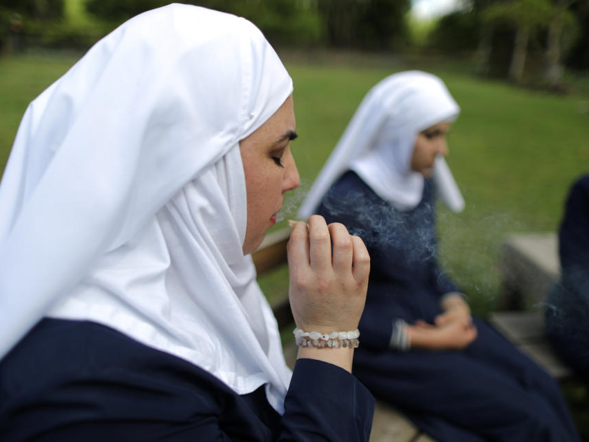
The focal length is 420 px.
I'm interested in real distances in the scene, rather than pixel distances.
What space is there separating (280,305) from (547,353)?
1966 millimetres

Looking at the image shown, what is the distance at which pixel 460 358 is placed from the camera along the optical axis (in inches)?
91.8

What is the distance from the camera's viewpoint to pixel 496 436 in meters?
2.08

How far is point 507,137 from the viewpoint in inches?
516

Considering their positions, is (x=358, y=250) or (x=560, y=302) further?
(x=560, y=302)

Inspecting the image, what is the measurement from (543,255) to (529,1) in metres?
8.08

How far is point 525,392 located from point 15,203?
8.18 ft

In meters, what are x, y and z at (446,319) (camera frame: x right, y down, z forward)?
(0.93, 0.60, 2.53)

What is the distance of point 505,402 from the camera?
6.91ft

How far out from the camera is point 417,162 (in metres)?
2.98

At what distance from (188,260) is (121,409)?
445 millimetres

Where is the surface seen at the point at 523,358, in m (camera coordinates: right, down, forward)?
(1.41, 0.84, 2.52)

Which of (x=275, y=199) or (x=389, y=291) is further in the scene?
(x=389, y=291)

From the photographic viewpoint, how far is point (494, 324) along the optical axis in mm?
3345

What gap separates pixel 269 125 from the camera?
1323mm

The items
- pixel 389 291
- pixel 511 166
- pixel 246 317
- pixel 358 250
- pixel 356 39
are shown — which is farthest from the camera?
pixel 356 39

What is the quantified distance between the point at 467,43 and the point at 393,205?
27997 mm

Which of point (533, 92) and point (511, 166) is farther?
point (533, 92)

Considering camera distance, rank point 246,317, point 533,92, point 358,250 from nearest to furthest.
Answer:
point 358,250 < point 246,317 < point 533,92

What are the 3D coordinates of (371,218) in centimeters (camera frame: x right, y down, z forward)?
(37, -1, 199)

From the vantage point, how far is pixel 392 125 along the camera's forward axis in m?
3.08

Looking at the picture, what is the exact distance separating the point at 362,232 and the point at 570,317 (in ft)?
6.79

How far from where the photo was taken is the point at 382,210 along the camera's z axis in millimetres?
2348
